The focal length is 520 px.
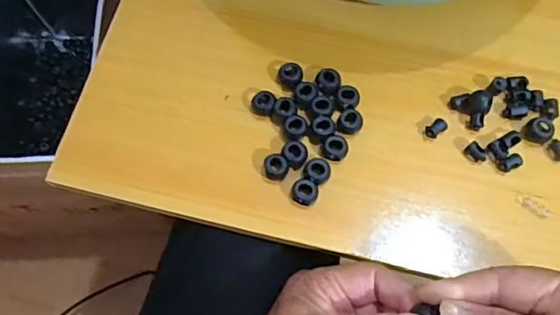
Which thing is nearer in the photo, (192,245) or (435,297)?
(435,297)

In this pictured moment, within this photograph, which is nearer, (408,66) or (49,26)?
(408,66)

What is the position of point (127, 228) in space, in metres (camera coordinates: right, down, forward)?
(-0.242, 0.113, 0.820)

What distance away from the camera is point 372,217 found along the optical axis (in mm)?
339

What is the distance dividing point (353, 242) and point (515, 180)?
0.116 meters

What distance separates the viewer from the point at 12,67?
888mm

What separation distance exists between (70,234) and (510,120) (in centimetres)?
70.6

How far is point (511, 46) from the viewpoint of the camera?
377mm

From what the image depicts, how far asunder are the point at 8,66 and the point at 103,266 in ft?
1.242

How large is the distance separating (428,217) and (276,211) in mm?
100

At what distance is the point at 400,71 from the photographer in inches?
14.76

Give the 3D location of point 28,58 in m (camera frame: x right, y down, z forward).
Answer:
(-0.447, -0.175, 0.921)

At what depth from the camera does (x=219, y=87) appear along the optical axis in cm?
37.5

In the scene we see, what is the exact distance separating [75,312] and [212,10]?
589 millimetres

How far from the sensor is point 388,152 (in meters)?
0.353

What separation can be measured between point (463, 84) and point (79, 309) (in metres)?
0.677

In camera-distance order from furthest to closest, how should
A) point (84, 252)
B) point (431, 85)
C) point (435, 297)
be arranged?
point (84, 252)
point (431, 85)
point (435, 297)

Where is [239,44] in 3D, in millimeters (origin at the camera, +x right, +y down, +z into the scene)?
(-30, -85, 389)

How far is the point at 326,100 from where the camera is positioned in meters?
0.358

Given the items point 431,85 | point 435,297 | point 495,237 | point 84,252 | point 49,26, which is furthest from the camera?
point 49,26

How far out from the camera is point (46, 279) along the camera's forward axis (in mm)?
842

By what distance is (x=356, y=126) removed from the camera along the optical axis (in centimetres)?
35.4

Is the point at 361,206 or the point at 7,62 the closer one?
the point at 361,206
